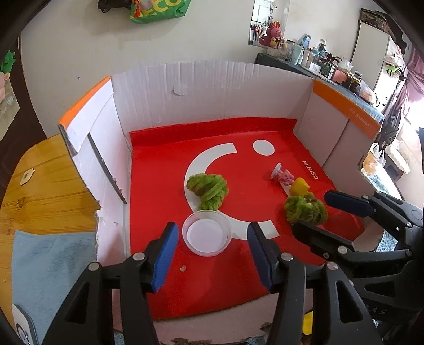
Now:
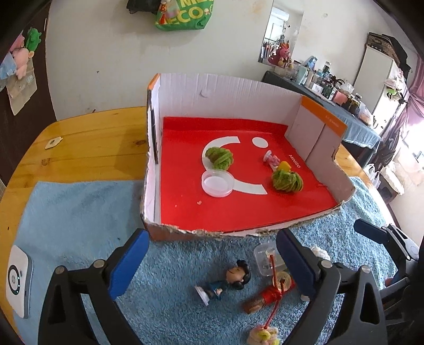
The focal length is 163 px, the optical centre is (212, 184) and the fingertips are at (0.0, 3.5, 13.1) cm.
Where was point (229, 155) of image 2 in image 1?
[221, 186]
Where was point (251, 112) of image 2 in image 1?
[248, 106]
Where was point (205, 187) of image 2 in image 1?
[189, 242]
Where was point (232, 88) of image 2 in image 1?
[218, 77]
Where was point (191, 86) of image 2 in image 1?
[158, 82]
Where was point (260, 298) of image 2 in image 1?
out of view
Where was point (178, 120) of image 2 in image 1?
[149, 133]
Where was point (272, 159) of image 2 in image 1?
[283, 176]
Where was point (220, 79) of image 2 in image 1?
[198, 66]
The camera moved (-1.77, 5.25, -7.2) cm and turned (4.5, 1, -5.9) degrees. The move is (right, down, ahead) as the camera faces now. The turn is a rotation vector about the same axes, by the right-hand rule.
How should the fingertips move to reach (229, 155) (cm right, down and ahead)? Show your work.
Match in image 1: (221, 186)
Lens distortion: small
With the camera's turn undone = (221, 186) rotated by (-4.5, -1, 5.9) degrees = (217, 200)
Parallax in y = 200 - 155 = 45 px
Pixels from centre = 200 - 184 = 16 px
Depth = (focal length * move down - pixels from centre * move ahead) / parallax = (163 * 5.25 - 16 * (-7.2)) / 45 = (855.75 - (-115.2)) / 45 = 970.95 / 45 = 21.6 cm
Right of the camera = (x - centre x) * depth / focal length = (229 - 212) * 21.6 / 163 = 2.3 cm
Down from the camera = (y - centre y) * depth / focal length = (155 - 184) * 21.6 / 163 = -3.8 cm
From the fingertips = (right, down, depth) - fingertips = (2.3, -3.8, 21.6) - (0.0, 3.5, 13.1) = (2.3, -7.3, 8.5) cm
Between the fingers? no
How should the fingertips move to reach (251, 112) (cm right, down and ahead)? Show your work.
Match in image 1: (248, 106)
Lens distortion: too large to triangulate
Depth ≈ 28.4 cm
Right of the camera ≈ 7.4 cm
Down from the camera ≈ -13.8 cm
From the fingertips = (right, down, depth) - fingertips = (7.4, -13.8, 28.4) - (0.0, 3.5, 13.1) = (7.4, -17.3, 15.3) cm
Between the fingers? no
